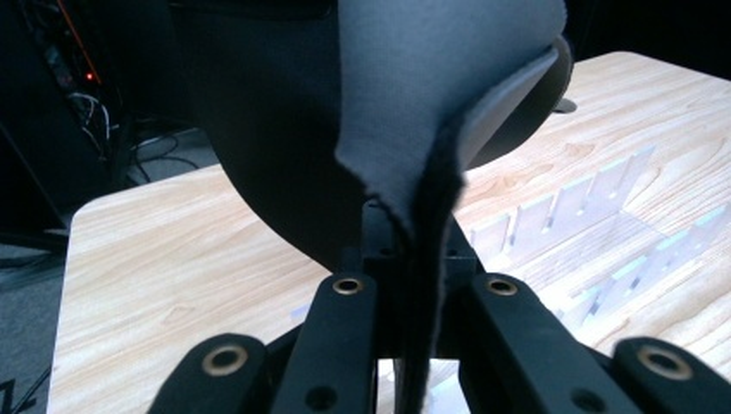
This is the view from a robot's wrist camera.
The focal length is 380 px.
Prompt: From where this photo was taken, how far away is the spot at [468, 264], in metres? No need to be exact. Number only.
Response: 0.08

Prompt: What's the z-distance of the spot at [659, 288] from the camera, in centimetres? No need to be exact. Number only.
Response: 34

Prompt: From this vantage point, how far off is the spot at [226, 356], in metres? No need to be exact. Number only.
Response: 0.06

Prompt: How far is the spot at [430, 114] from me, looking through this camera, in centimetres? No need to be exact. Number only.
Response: 7

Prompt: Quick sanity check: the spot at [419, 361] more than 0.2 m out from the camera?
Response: no

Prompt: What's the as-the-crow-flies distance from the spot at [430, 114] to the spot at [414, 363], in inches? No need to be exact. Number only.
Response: 2

